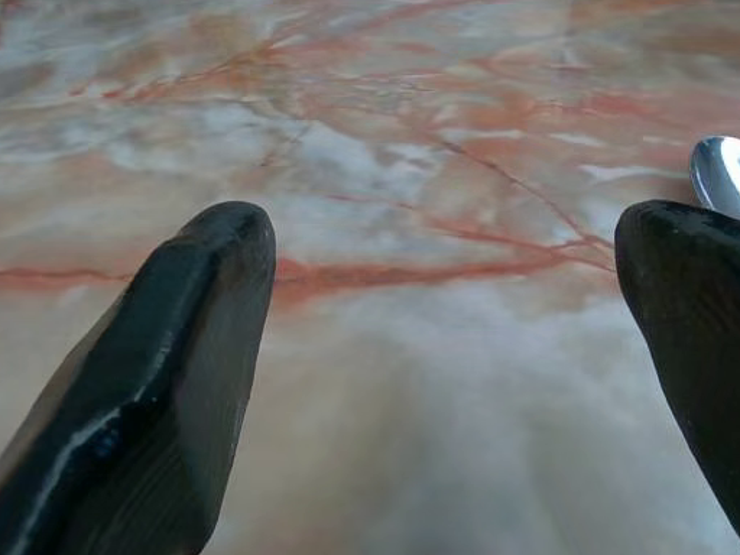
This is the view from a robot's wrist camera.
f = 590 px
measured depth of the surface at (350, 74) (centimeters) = 32.5
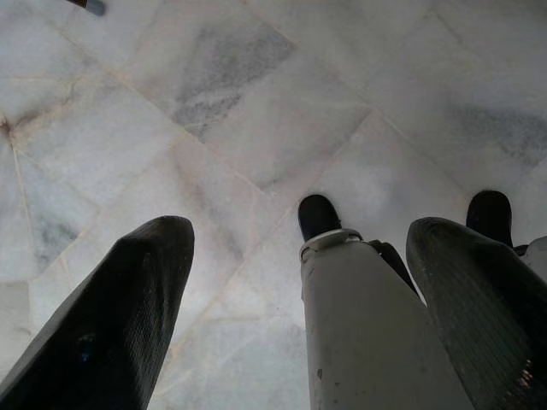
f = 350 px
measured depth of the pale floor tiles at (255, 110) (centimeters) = 66.1
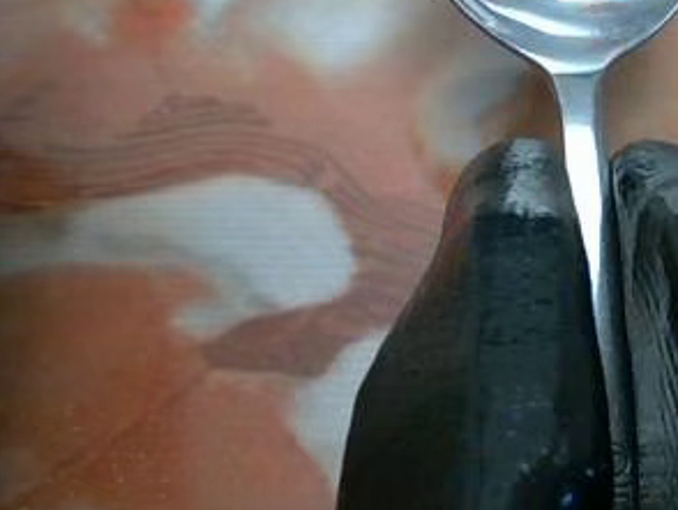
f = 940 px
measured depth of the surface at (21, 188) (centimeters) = 11.9
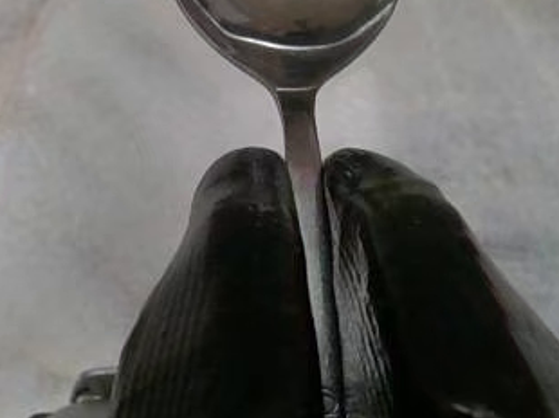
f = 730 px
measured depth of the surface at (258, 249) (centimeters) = 6.7
